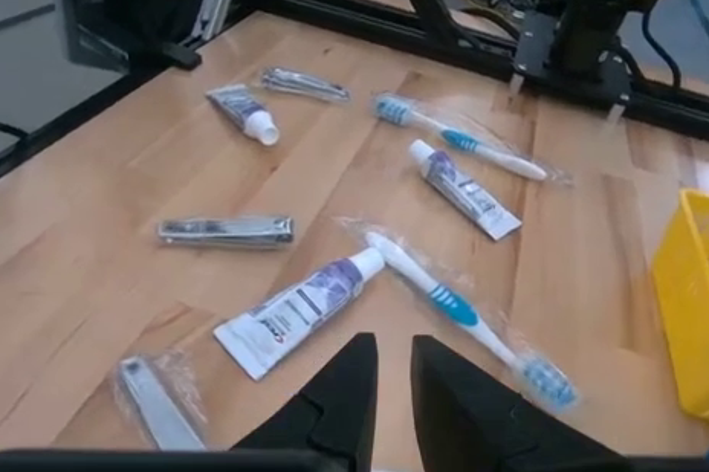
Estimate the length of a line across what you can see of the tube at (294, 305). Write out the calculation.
Real span: about 8.9 cm
Opposite edges: (234, 357), (356, 253)
Span in the image = sqrt((356 - 234)^2 + (357 - 253)^2) = 160 px
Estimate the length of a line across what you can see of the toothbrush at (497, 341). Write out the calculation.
Real span: about 15.4 cm
Opposite edges: (367, 232), (572, 403)
Span in the image = sqrt((572 - 367)^2 + (403 - 232)^2) = 267 px
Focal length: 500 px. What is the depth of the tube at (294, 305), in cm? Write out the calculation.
Distance = focal length * real span / span in the image = 500 * 8.9 / 160 = 27.8 cm
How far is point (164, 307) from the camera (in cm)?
26.7
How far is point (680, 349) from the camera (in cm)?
28.0
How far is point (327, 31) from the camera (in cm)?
56.1
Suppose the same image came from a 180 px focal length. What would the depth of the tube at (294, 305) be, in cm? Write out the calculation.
Distance = focal length * real span / span in the image = 180 * 8.9 / 160 = 10.0 cm
